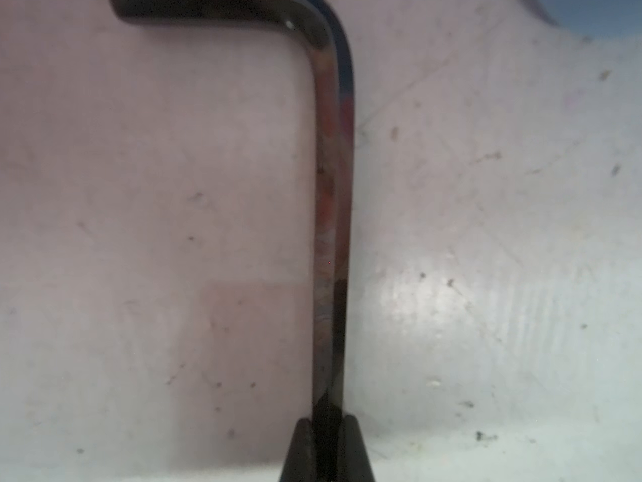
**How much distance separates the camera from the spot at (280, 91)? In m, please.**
0.075 m

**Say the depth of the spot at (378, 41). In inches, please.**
2.9 in

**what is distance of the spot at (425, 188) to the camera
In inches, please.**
3.2 in

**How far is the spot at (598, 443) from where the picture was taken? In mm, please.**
105 mm

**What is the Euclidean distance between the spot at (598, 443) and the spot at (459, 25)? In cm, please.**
12.2 cm

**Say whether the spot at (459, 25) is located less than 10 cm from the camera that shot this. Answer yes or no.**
Yes

